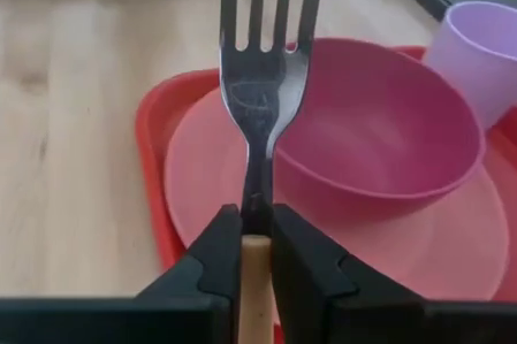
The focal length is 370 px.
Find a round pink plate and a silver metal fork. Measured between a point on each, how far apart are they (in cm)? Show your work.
Round pink plate: pixel (436, 247), depth ≈ 26.0 cm
Silver metal fork: pixel (263, 75), depth ≈ 10.5 cm
Difference in the image plane ≈ 16.2 cm
Depth difference = 26.0 − 10.5 = 15.5 cm
Total distance = √(difference in the image plane² + depth difference²) = √(16.2² + 15.5²) = 22.4 cm
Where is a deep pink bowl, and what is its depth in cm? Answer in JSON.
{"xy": [380, 145], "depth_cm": 28.7}
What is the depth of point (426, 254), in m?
0.257
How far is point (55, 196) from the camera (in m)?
0.276
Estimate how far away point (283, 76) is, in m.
0.104
